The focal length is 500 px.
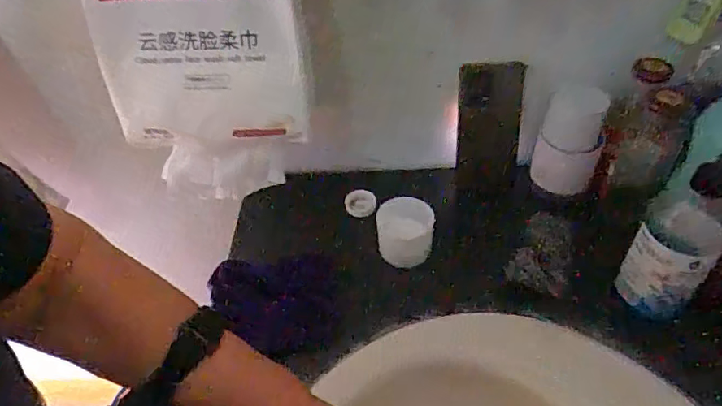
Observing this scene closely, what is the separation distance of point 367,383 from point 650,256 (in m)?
0.30

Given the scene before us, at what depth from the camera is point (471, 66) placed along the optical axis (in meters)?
0.61

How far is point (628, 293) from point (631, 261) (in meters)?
0.04

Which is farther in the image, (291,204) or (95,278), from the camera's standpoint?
(291,204)

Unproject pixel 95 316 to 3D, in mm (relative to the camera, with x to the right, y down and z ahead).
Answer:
(-168, 72, 316)

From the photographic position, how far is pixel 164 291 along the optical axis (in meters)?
0.35

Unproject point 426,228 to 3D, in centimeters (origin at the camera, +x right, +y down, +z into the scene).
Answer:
(7.4, 2.9, 56.9)

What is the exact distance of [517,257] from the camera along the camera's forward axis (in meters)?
0.59

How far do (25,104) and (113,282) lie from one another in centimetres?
45.1

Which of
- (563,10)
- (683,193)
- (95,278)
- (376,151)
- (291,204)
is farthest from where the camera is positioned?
(376,151)

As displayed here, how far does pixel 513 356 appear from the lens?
0.49 metres

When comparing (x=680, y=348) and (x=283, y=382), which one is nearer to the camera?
(x=283, y=382)

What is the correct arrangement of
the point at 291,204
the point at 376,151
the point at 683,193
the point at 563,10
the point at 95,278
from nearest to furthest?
1. the point at 95,278
2. the point at 683,193
3. the point at 563,10
4. the point at 291,204
5. the point at 376,151

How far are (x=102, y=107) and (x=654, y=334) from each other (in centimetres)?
68.1

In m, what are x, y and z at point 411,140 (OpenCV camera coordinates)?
(0.069, -0.087, 0.691)

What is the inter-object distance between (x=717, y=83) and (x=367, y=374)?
47.9 centimetres

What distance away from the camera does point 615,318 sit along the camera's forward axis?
518 millimetres

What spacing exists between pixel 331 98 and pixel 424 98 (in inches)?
4.71

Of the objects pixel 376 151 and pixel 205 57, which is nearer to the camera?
pixel 205 57

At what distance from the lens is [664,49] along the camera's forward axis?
1.950 ft

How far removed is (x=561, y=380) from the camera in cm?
47.9

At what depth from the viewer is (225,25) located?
48.7 cm

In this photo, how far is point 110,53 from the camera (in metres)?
0.50
